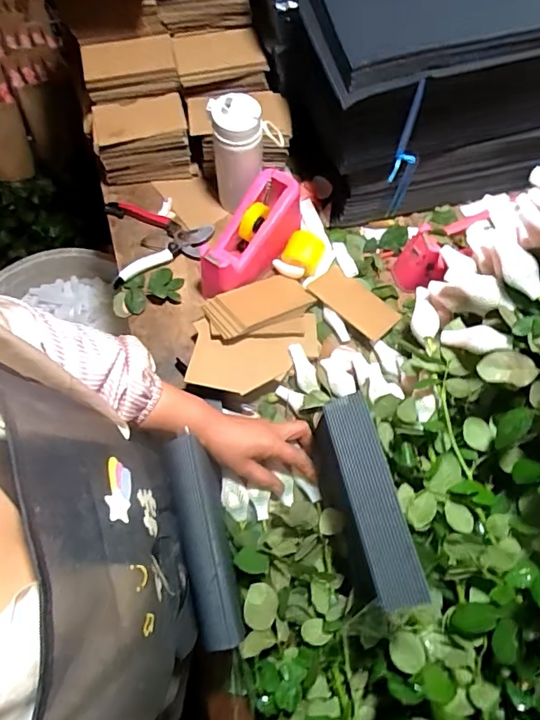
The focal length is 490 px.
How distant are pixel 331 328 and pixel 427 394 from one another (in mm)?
203

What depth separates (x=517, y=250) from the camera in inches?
20.95

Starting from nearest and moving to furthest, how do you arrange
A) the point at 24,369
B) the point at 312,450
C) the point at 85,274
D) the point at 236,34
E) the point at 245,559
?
the point at 24,369, the point at 245,559, the point at 312,450, the point at 236,34, the point at 85,274

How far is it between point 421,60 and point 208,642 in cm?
66.4

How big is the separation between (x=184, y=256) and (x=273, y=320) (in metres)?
0.207

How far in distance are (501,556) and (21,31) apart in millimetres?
1928

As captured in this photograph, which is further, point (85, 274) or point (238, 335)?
point (85, 274)

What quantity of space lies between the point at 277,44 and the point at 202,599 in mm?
786

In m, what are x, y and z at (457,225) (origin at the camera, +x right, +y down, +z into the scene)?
(0.283, -0.203, 0.741)

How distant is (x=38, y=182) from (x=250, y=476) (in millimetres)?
1349

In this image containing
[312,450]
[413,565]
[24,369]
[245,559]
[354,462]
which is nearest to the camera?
[24,369]

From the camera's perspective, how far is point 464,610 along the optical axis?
51.1cm

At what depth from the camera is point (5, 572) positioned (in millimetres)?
260

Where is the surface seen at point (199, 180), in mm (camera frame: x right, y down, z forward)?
(-127, -321, 885)

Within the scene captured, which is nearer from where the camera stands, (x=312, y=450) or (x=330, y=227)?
(x=312, y=450)

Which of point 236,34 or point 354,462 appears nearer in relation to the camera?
point 354,462

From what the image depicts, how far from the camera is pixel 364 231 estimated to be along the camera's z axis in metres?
0.824

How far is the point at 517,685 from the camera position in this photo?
50.3cm

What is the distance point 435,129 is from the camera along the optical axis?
66.9 cm

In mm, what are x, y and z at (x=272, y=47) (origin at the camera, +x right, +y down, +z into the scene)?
(4, -490, 780)

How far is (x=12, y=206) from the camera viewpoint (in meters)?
1.559

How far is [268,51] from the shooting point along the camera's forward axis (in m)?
0.788

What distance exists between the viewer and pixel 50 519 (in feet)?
0.924
